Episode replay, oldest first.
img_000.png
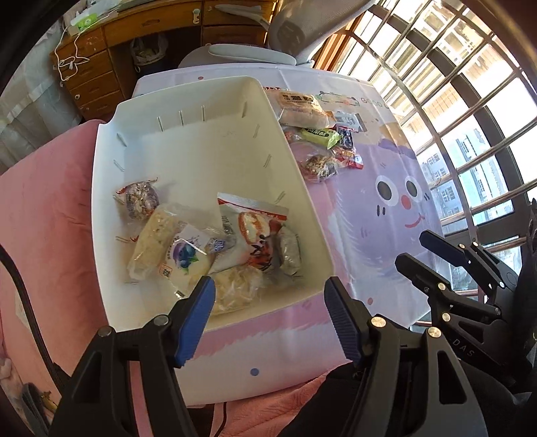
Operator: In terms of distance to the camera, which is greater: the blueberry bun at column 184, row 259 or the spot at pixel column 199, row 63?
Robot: spot at pixel column 199, row 63
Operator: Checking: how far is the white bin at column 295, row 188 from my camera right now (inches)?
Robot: 9.3
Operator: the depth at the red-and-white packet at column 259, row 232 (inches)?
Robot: 8.7
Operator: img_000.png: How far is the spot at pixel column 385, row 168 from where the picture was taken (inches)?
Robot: 14.7
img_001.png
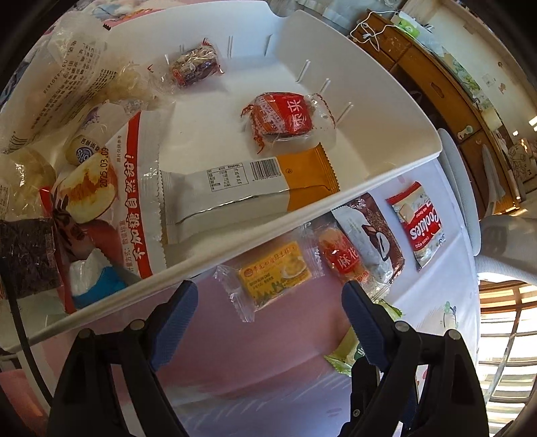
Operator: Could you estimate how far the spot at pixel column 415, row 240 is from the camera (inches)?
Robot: 10.8
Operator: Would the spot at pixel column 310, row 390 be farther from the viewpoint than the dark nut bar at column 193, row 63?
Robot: no
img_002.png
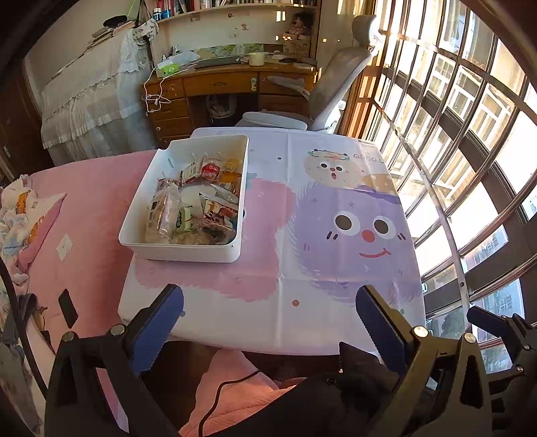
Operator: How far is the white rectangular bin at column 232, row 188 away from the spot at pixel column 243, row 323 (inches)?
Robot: 11.7
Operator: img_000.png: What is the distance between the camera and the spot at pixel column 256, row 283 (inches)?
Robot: 8.9
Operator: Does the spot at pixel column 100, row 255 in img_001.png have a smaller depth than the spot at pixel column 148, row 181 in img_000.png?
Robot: yes
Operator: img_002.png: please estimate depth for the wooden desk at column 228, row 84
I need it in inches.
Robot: 40.8
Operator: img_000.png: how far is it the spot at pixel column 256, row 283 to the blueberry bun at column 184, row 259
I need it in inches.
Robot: 3.4
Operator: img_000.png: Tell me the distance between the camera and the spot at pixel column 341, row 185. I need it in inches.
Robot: 13.3
